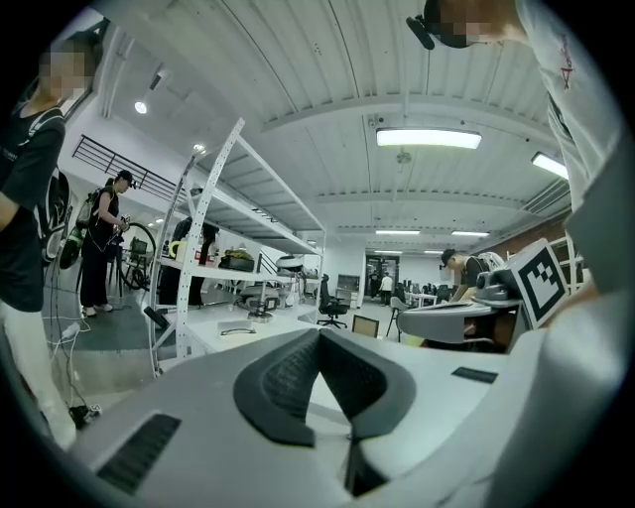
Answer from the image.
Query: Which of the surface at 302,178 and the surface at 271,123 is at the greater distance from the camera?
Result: Probably the surface at 302,178.
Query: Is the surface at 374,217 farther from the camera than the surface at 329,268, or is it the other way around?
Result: The surface at 329,268 sits farther back.
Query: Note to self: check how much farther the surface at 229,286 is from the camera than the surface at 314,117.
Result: by 8.9 feet
